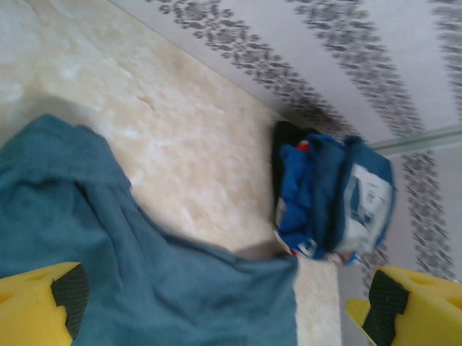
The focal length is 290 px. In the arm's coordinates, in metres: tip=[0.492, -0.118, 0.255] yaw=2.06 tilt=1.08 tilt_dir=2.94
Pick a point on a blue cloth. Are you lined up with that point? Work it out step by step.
Blue cloth: at (164, 288)
Where the gripper would land if lowered vertically: (23, 266)
Offset right in the image ≈ 0.142 m
Offset up in the image ≈ -0.026 m
Image right, in the arm's axes = (cos(yaw), sin(yaw)) = (cos(2.06), sin(2.06)) = (-0.470, 0.883)
Image up, in the arm's axes = (-sin(yaw), cos(yaw)) = (-0.883, -0.470)
Move = offset right · image right + offset up · image up = 0.142 · (-0.470, 0.883) + (-0.026) · (-0.883, -0.470) = (-0.044, 0.138) m
Goal = tip + move = (0.492, -0.118) + (-0.044, 0.138) = (0.448, 0.020) m
Distance to move = √((-0.044)² + 0.138²) = 0.145 m
Lined up (within 0.02 m)? 0.145 ≥ 0.02, so no
